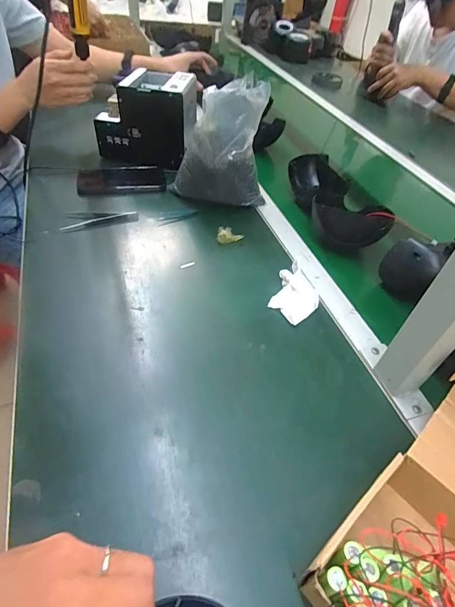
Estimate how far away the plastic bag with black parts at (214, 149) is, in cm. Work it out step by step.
Opposite edges: (247, 74), (247, 206)
Actual size ≈ 22.3 cm
Size in the image = 206 − 74 = 132 px
Focal length ≈ 360 px
Depth = focal length × actual size ÷ size in the image = 360 × 22.3 ÷ 132 = 60.8 cm
